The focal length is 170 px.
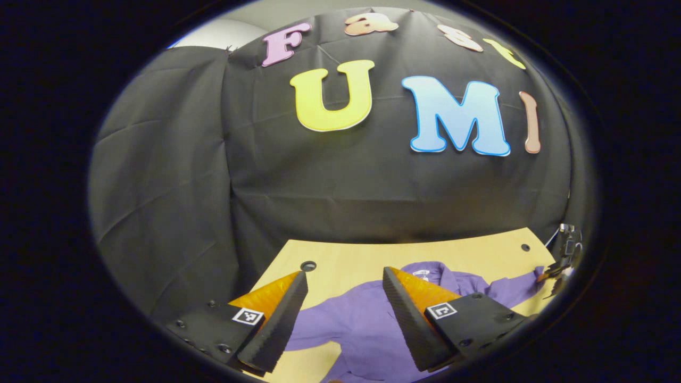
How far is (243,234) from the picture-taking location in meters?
0.877

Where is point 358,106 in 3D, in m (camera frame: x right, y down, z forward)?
(0.063, -0.363, 0.526)

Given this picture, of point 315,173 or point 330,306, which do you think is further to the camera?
point 315,173

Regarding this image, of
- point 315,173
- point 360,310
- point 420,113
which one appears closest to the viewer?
point 360,310

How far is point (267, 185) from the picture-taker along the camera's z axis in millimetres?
731

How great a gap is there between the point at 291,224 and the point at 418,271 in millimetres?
573

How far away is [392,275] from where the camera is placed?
0.121 m

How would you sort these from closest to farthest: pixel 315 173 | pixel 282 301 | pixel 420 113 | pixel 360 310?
pixel 282 301 < pixel 360 310 < pixel 420 113 < pixel 315 173

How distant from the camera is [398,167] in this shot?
22.30 inches

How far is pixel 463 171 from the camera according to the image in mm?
498

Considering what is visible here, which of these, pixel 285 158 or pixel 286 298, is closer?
pixel 286 298

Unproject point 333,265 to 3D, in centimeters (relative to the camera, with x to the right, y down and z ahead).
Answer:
(-2.5, 27.7, 56.1)

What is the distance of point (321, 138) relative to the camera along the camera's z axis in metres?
0.598

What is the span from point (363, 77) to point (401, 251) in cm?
75.3

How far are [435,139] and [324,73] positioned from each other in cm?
51.2

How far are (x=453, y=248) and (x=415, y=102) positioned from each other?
0.642 meters

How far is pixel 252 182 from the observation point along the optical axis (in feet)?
2.468

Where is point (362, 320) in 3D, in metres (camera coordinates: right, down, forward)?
(0.054, 0.352, 0.316)

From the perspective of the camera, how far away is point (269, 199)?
0.746m

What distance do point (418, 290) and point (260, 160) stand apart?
78.8 centimetres

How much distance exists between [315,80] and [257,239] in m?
0.959

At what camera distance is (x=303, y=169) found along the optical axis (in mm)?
656

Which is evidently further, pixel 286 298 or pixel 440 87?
pixel 440 87
